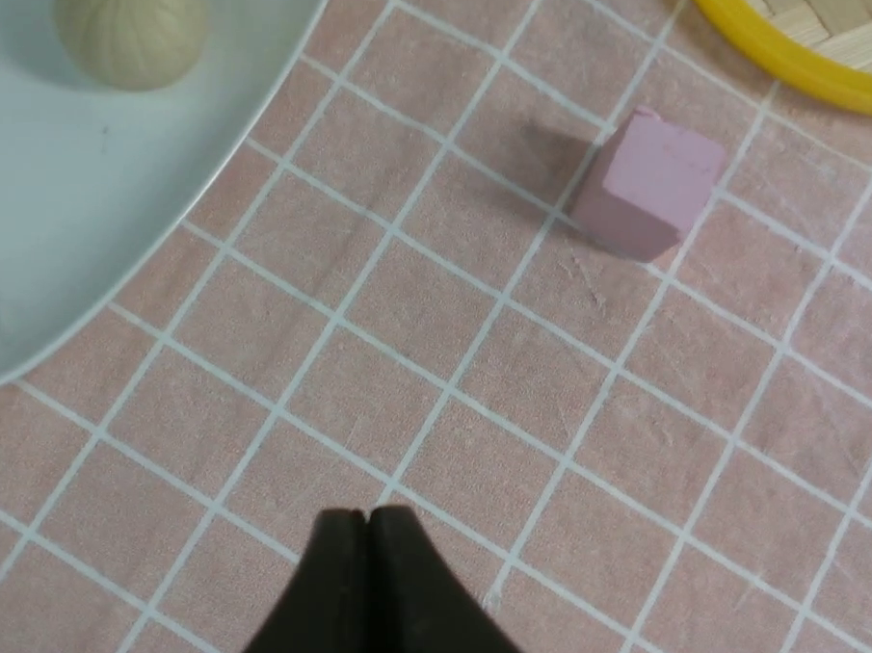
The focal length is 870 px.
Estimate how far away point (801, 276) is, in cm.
33.5
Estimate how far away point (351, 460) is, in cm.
31.3
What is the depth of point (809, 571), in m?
0.31
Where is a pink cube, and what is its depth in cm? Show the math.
Position in the image: (652, 176)
Edges: (616, 251), (678, 127)
Size in the image = √((678 − 616)² + (251 − 127)²) = 139 px
Actual size ≈ 4.8 cm
Depth = focal length × actual size / size in the image = 870 × 4.8 / 139 = 30.0 cm
